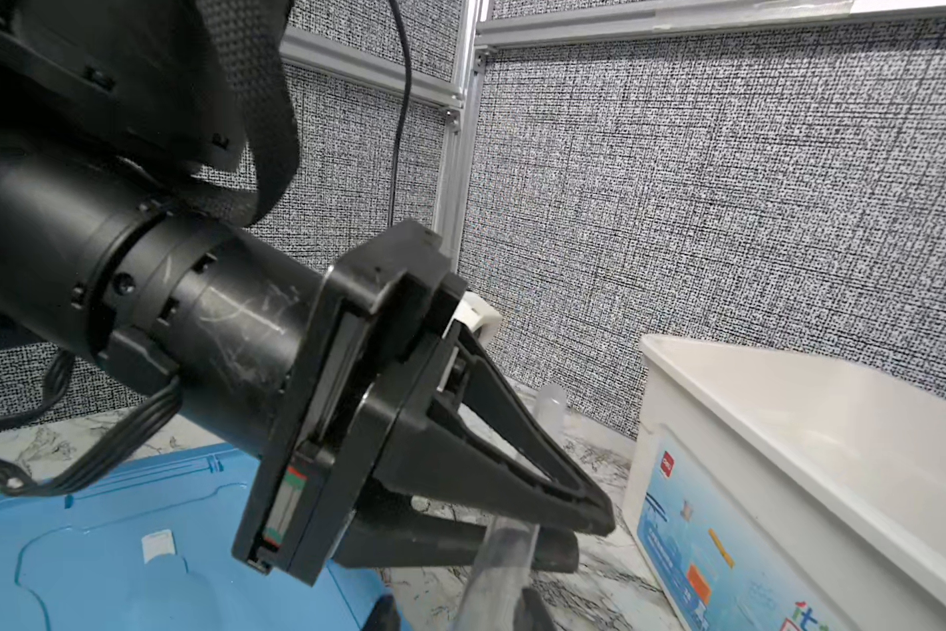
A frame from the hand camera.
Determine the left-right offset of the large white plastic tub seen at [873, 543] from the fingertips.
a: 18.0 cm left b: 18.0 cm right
b
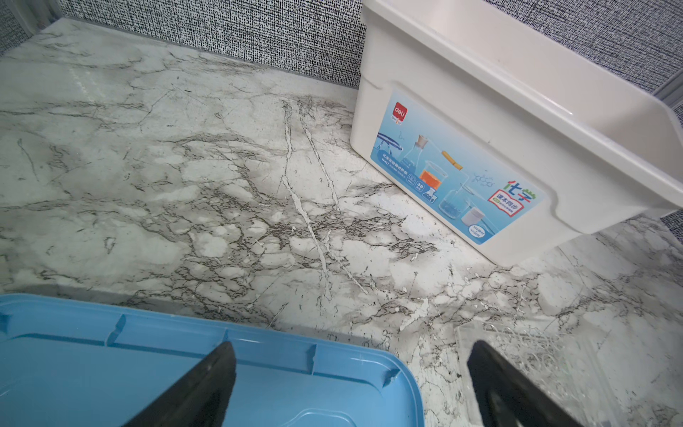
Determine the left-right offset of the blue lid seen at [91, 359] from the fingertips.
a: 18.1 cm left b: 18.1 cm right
a
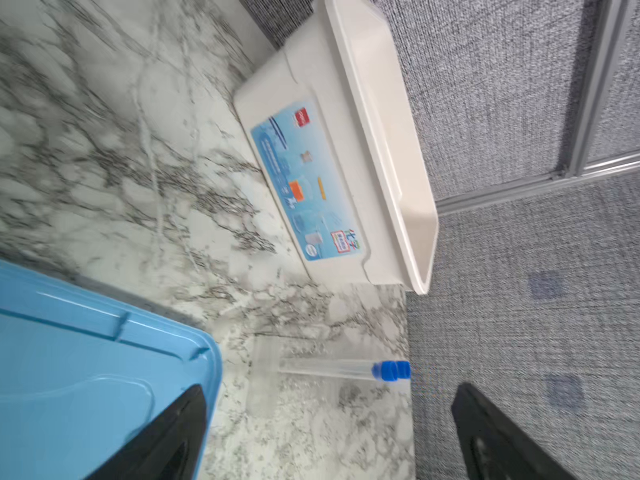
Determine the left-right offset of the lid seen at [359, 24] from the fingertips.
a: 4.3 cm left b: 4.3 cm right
b
